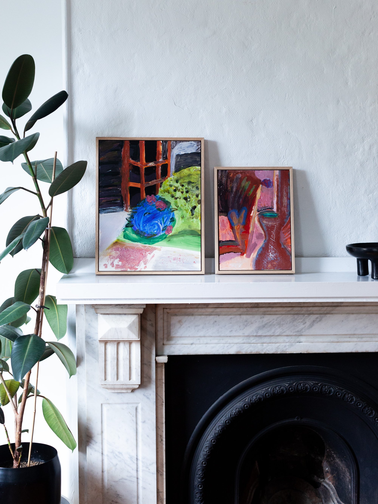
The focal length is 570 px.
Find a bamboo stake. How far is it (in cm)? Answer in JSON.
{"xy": [40, 323], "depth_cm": 205.1}
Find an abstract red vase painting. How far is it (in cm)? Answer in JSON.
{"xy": [253, 220], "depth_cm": 220.8}
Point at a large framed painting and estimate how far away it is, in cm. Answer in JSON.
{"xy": [149, 206], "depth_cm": 217.7}
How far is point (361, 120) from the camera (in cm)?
226.7
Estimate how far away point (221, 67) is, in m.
2.222
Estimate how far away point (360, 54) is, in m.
2.253
